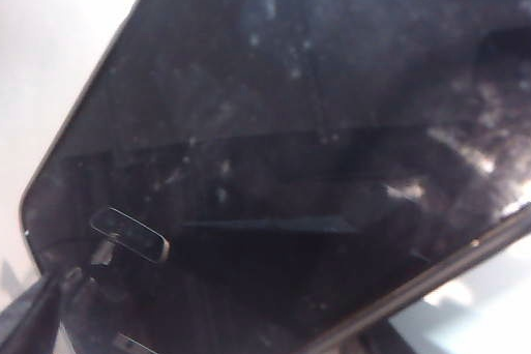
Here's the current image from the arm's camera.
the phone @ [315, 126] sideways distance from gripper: Right by 2.0 centimeters
